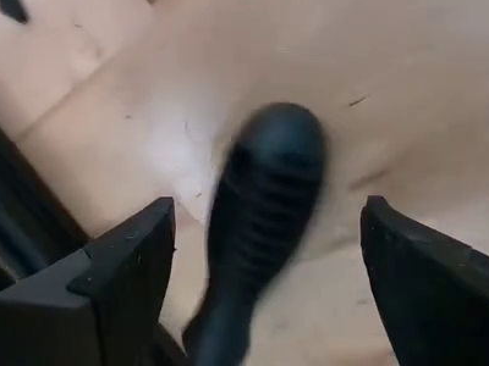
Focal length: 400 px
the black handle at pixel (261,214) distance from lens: 11 cm
